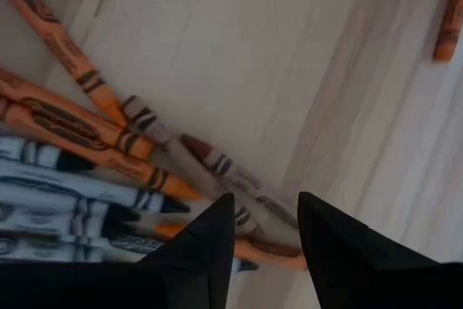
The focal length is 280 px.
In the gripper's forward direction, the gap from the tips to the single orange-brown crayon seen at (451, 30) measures 7 centimetres.
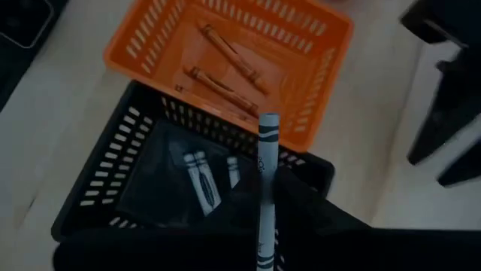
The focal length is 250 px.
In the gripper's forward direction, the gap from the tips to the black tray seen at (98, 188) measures 4 centimetres.
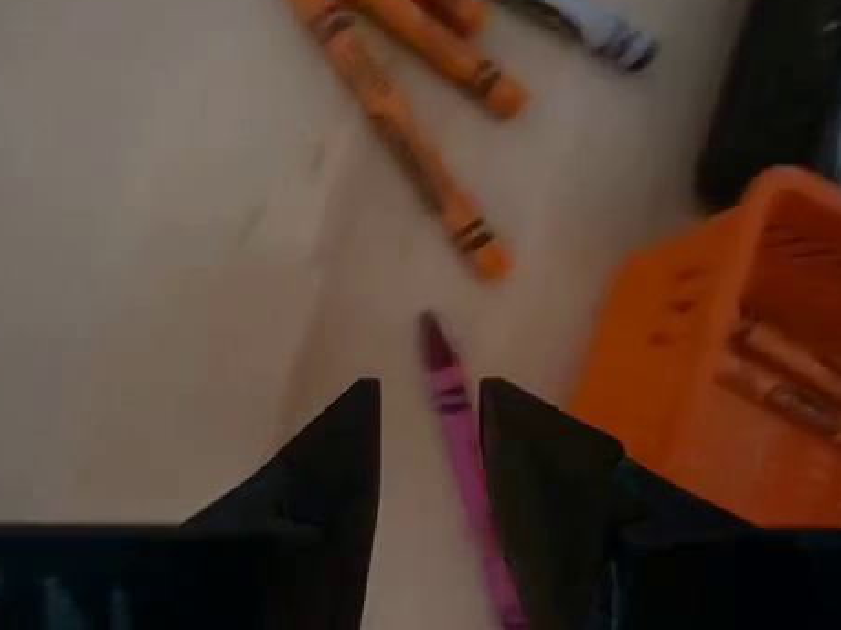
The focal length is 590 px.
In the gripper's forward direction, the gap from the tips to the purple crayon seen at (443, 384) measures 4 centimetres.
